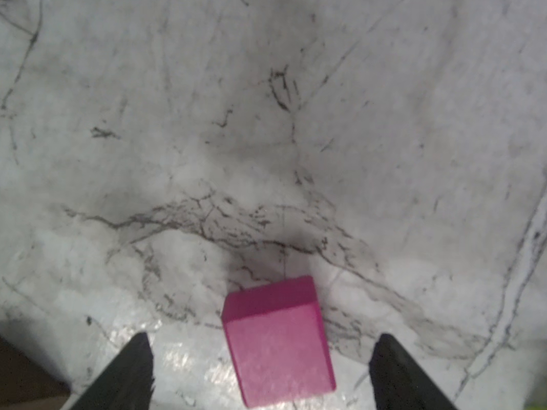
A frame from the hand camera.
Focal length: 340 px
A robot computes the horizontal offset from the brown block at 1,395 to the magenta block at 271,317 in image pixels, with x increasing rightward. Is that offset negative or positive? positive
To tow the brown block at 1,395 further from the centre of the photo, which side of it should the rope be tied to, left or right? left
